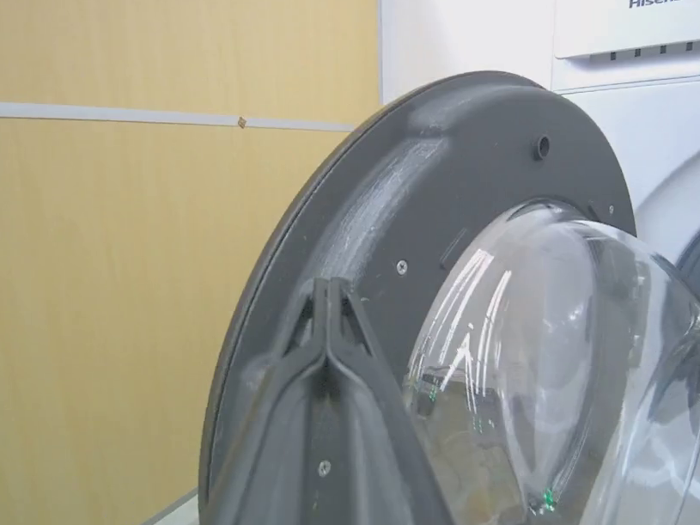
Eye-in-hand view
Of pixel <137, 258> and pixel <469, 274>, the camera is closer to pixel <469, 274>.
In this image, the depth of pixel <533, 191> is roughly 29 centimetres.
Pixel <684, 336> has a depth from the camera of 28 centimetres.
The estimated depth of pixel <150, 140> from the camera is 66 centimetres.
